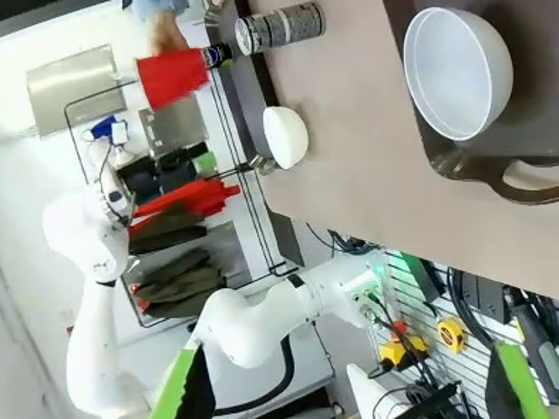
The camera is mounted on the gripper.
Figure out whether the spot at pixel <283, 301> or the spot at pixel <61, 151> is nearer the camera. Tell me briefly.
Going with the spot at pixel <283, 301>.
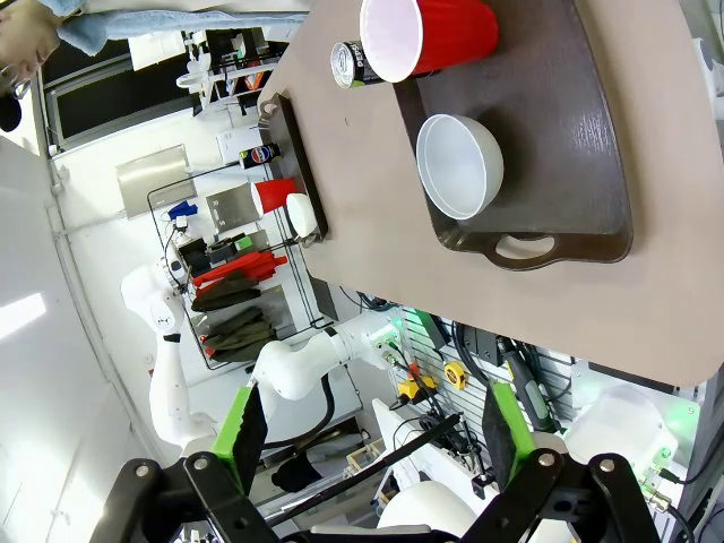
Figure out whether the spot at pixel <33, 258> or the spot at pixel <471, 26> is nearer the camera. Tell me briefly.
Going with the spot at pixel <471, 26>.
